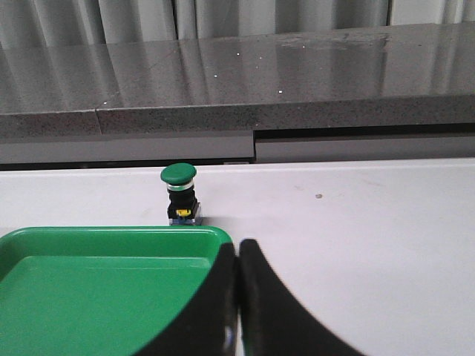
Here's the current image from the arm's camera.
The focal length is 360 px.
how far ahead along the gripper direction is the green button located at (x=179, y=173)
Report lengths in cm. 25.9 cm
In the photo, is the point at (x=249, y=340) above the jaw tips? no
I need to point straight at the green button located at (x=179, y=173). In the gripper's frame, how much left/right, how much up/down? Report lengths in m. 0.064 m to the left and 0.068 m down
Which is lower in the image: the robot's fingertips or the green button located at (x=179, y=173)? the robot's fingertips
